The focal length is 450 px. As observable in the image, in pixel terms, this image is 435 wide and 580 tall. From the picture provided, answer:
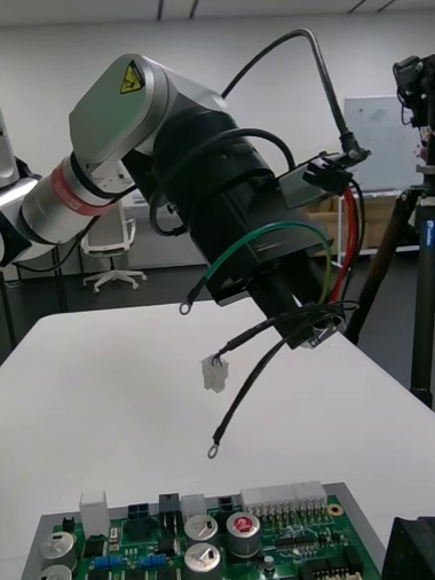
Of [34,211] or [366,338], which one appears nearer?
[34,211]

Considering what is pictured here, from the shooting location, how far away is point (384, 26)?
4.978 metres

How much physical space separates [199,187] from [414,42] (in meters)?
5.750

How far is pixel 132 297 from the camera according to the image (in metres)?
4.137

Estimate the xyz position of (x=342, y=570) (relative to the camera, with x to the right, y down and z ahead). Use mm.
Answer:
(62, 139, 218)

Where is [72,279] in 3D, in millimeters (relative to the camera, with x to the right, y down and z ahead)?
(-1589, -119, 4868)

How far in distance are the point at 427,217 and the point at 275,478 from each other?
0.760 m

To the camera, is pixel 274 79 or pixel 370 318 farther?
pixel 274 79

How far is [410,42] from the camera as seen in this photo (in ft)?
16.519

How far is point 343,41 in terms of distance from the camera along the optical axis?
4.925 meters

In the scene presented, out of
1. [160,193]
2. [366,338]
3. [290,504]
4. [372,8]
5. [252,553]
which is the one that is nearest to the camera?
[252,553]

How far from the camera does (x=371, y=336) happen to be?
9.892 feet

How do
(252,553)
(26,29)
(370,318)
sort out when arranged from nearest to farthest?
(252,553) → (370,318) → (26,29)

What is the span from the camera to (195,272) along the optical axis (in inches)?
193.41

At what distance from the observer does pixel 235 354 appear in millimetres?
889

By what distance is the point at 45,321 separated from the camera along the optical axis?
1.183 meters

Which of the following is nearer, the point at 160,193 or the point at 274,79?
the point at 160,193

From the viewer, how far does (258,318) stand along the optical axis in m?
1.122

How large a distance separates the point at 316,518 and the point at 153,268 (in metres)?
4.808

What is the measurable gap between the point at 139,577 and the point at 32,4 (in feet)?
16.433

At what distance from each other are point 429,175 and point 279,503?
0.999 meters

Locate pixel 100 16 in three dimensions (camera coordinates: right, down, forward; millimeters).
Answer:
(-1155, -2683, 4456)

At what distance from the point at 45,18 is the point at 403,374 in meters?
4.526
